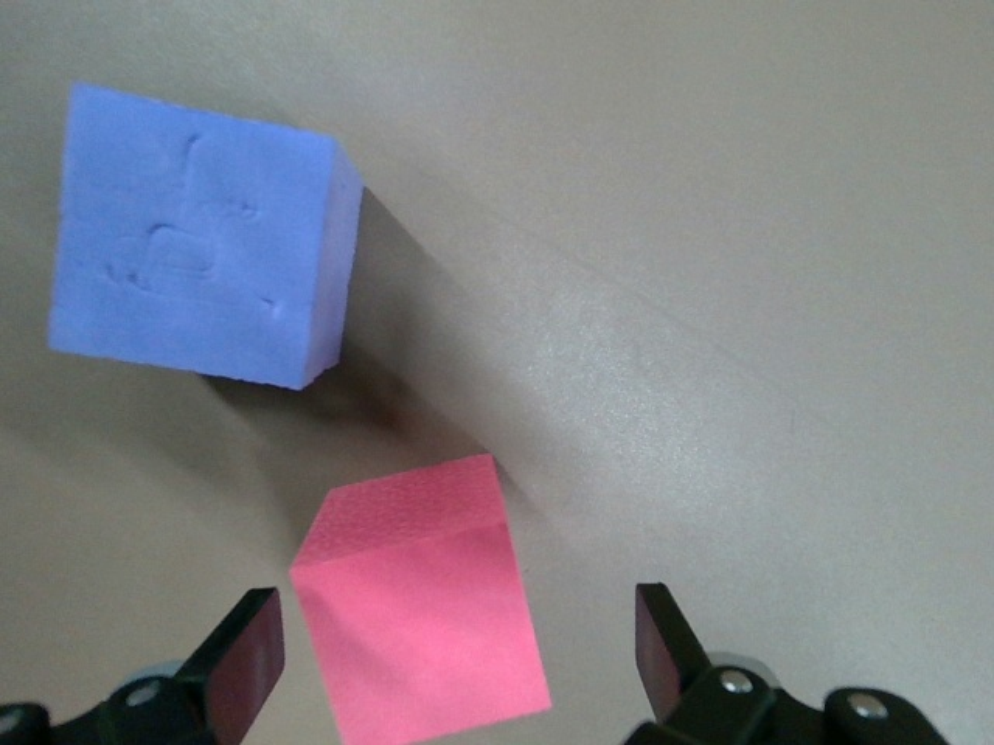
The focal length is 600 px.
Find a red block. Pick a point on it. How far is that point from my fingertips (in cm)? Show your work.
Where the fingertips would meet: at (461, 593), depth: about 16.4 cm
Red block: at (421, 623), depth: about 15.0 cm
Forward = object depth - fingertip depth = 15.0 - 16.4 = -1.4 cm
Right of the fingertips: about -0.9 cm
Down from the fingertips: about 0.3 cm
Total distance = sqrt(forward^2 + right^2 + down^2) = sqrt((-1.4)^2 + (-0.9)^2 + 0.3^2) = 1.7 cm
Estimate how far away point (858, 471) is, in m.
0.231
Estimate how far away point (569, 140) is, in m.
0.202
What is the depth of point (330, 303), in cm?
17.0
